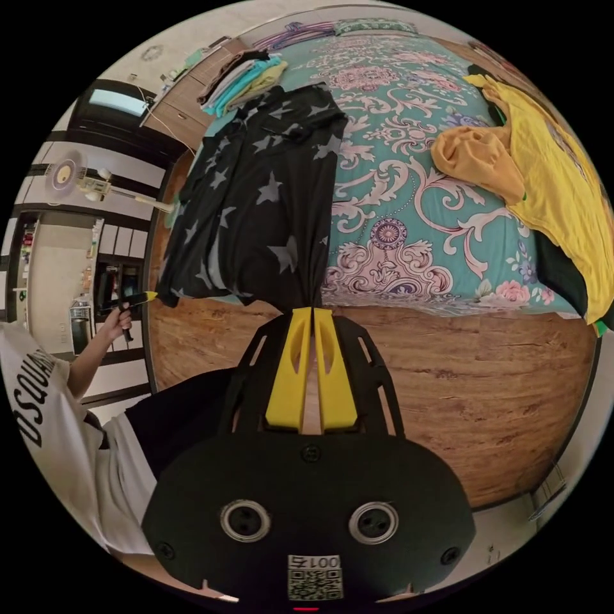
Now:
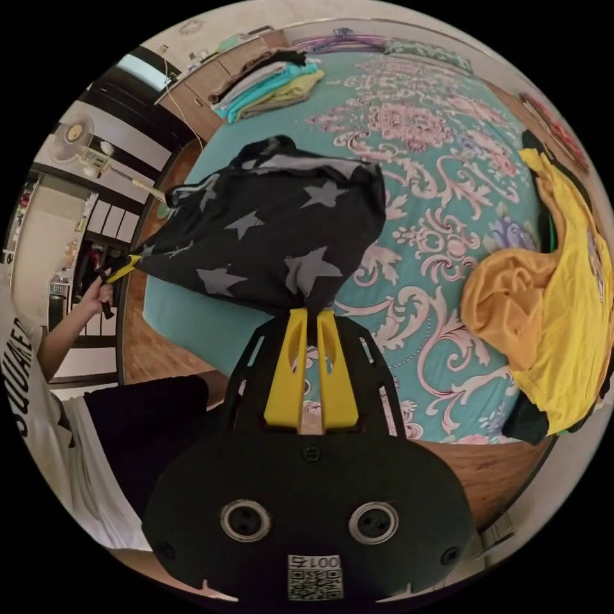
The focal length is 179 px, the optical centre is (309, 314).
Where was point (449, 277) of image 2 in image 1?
[417, 150]
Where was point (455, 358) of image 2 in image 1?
[449, 199]
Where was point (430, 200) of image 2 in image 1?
[387, 113]
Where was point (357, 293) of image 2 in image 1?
[346, 174]
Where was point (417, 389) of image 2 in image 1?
[425, 229]
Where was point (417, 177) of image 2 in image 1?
[373, 104]
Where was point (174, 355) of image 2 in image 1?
[204, 350]
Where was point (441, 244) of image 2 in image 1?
[403, 134]
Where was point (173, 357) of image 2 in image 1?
[204, 352]
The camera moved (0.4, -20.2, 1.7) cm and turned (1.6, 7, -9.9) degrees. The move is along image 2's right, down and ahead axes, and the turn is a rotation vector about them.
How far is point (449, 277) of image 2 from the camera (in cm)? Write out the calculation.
Same point in image 1: (417, 150)
Lens distortion: too large to triangulate
Depth by eye ≈ 22.4 cm
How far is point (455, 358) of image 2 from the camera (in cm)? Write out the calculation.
Same point in image 1: (449, 199)
Lens distortion: too large to triangulate
Depth by eye ≈ 20.9 cm
